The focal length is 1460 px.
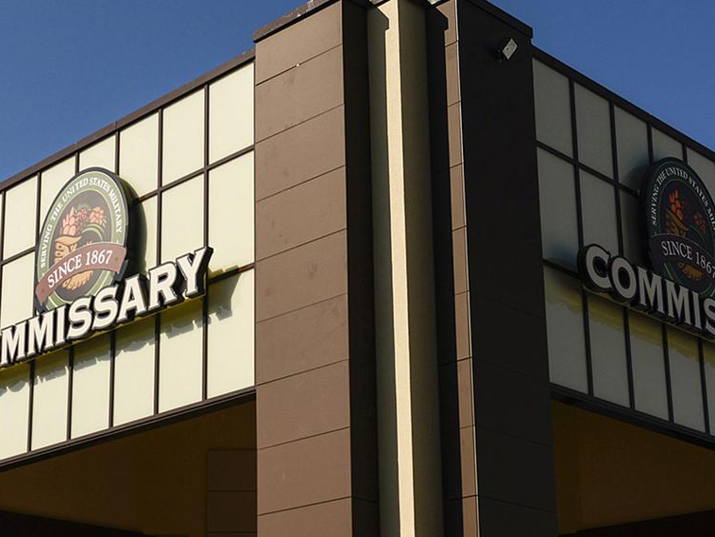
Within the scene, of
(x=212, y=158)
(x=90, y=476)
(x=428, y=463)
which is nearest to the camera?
(x=428, y=463)

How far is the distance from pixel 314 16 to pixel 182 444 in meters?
11.4

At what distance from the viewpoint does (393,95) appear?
22.5m

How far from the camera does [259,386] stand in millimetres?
22510

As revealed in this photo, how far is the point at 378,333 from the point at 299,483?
248 centimetres

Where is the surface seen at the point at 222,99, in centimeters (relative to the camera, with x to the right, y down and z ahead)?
(-230, -287, 2496)

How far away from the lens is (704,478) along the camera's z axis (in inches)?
1170

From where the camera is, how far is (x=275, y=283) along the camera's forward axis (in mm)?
22741

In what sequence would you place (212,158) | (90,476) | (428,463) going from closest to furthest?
1. (428,463)
2. (212,158)
3. (90,476)

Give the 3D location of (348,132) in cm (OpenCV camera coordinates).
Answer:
(-14, -206, 2227)

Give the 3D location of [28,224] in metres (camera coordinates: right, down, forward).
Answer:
(-6.32, -0.84, 28.24)

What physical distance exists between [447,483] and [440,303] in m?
2.67

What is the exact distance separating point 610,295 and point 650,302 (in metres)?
1.05

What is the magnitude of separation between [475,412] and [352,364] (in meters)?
1.92

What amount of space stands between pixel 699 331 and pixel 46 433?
11.9 meters

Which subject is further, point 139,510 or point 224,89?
point 139,510

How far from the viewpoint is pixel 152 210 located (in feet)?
84.2

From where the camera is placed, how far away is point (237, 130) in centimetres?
2450

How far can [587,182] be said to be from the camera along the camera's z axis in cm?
2511

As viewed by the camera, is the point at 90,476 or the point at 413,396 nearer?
the point at 413,396

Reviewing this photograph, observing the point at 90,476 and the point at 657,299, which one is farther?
the point at 90,476

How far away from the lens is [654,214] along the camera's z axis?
85.6 feet

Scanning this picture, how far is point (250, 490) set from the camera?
100 feet
